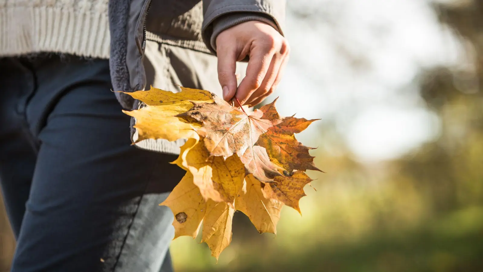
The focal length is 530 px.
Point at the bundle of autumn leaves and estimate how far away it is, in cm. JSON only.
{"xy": [226, 161], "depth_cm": 67.6}
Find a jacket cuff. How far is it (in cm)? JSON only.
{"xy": [236, 21], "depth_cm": 79.6}
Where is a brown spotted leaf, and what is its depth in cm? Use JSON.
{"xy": [234, 135], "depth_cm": 69.0}
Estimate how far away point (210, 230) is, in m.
0.711
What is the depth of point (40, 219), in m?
0.863
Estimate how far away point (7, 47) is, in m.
0.989
